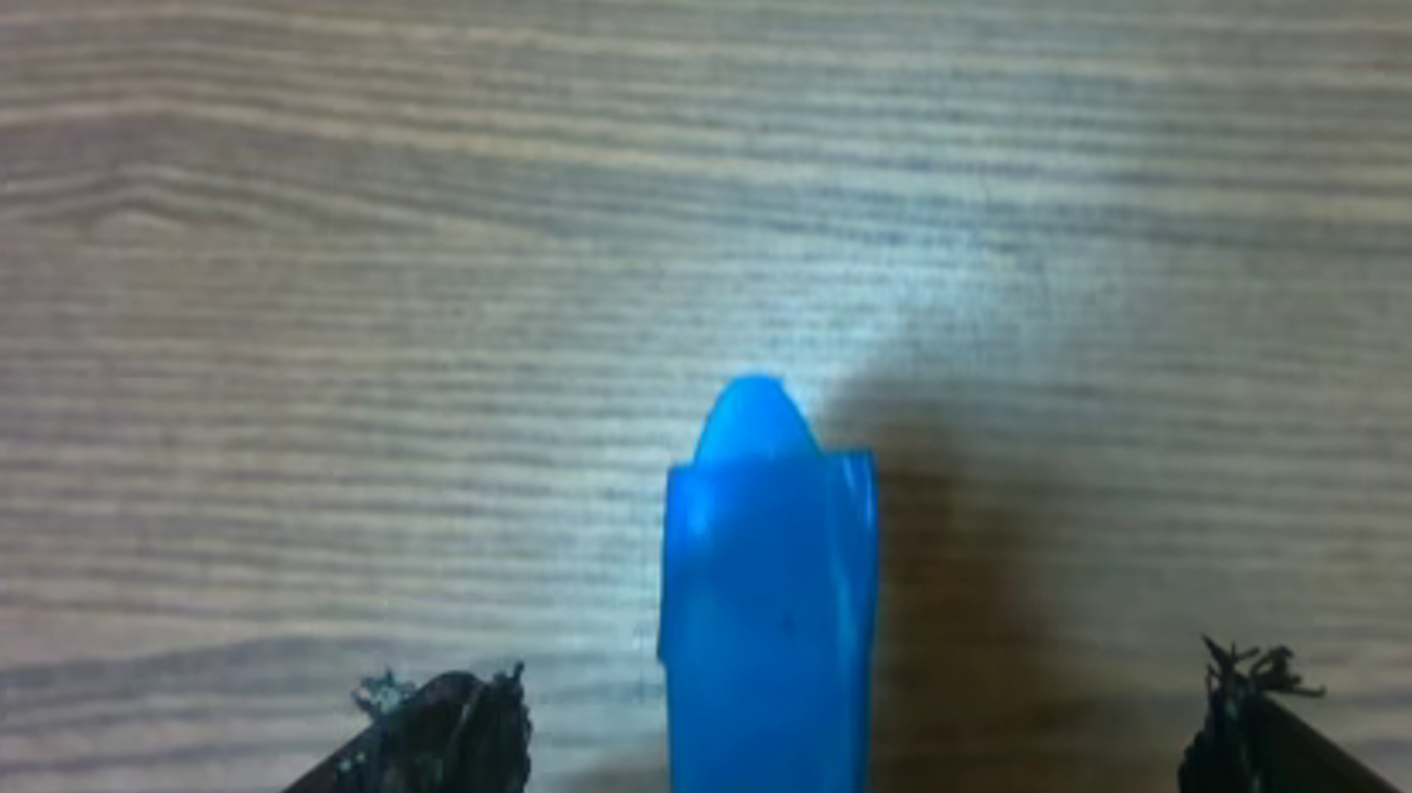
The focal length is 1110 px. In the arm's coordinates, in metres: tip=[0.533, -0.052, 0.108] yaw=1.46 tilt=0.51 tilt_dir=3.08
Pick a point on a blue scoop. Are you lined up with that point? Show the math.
Blue scoop: pixel (753, 624)
Going straight down, the gripper lands at: (889, 568)
Gap right in the picture ≈ -0.013 m
Gap up in the picture ≈ 0.007 m, after correcting for the viewing angle (in raw pixels, the point is below the landing spot)
Picture right, in the arm's axes = (cos(yaw), sin(yaw)) = (cos(1.46), sin(1.46)) = (0.111, 0.994)
Picture up, in the arm's axes = (-sin(yaw), cos(yaw)) = (-0.994, 0.111)
Move = gap right · picture right + gap up · picture up = -0.013 · (0.111, 0.994) + 0.007 · (-0.994, 0.111) = (-0.008, -0.012) m
Target = tip + move = (0.533, -0.052) + (-0.008, -0.012) = (0.525, -0.064) m
Length of the move = √((-0.008)² + (-0.012)²) = 0.014 m
Lined up (within 0.02 m)? 0.014 < 0.02, so yes
